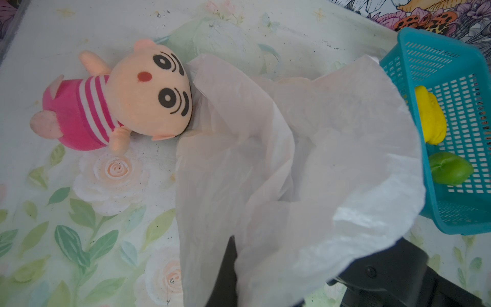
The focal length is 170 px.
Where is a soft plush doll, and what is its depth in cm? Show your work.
Position in the image: (137, 98)
Opposite edges: (100, 58), (119, 154)
Size in pixels = √((119 - 100)² + (154 - 58)²) = 98 px
Actual size ≈ 12.3 cm
Distance = focal length × actual size / size in pixels = 170 × 12.3 / 98 = 21.3 cm
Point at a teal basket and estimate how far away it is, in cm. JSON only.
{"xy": [430, 60], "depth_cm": 40.5}
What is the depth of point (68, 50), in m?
0.274
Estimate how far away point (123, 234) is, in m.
0.248
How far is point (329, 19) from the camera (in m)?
0.439
